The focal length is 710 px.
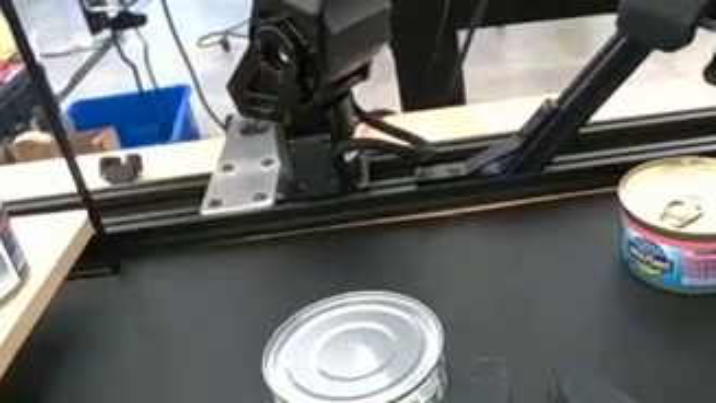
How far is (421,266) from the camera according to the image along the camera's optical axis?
0.442 m

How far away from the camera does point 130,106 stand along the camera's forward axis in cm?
231.4

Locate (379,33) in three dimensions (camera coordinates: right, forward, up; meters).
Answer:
(0.016, 0.459, 0.103)

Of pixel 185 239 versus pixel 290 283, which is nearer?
pixel 290 283

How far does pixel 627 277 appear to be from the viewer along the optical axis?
0.398 meters

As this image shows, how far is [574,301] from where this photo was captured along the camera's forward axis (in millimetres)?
386

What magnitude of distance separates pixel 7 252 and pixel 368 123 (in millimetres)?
239

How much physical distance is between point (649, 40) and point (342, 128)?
218mm

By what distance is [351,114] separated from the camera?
49.7 cm

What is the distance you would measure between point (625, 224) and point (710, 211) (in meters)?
0.047

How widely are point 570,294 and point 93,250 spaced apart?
0.320 metres

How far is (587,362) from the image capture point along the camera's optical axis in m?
0.342

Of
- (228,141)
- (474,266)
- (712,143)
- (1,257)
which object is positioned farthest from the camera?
(228,141)

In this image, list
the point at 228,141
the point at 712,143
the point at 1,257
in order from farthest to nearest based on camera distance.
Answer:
the point at 228,141 > the point at 712,143 > the point at 1,257

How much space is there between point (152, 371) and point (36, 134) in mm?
1936

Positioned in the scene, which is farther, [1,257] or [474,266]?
[474,266]

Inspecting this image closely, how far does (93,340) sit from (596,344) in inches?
11.35

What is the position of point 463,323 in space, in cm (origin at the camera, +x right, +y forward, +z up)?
(5.9, 38.7, -6.8)

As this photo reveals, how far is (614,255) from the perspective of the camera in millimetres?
418

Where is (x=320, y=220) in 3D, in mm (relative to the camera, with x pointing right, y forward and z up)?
(-24, 498, -14)

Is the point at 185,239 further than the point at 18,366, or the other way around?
the point at 185,239

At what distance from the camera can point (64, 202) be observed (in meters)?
0.552

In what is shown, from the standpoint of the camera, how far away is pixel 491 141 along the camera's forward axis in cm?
53.4
